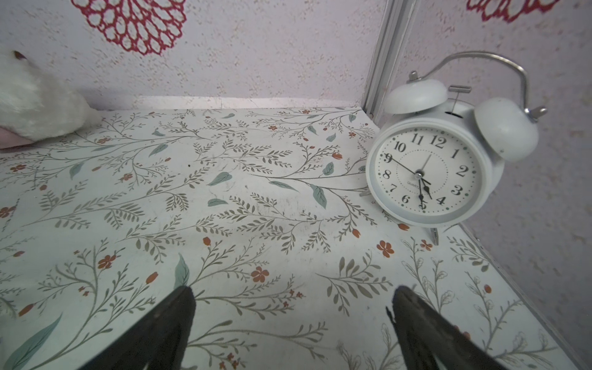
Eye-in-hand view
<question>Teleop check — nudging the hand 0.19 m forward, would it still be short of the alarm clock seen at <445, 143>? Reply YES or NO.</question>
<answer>NO</answer>
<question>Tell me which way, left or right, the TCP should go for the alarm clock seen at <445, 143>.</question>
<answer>right</answer>
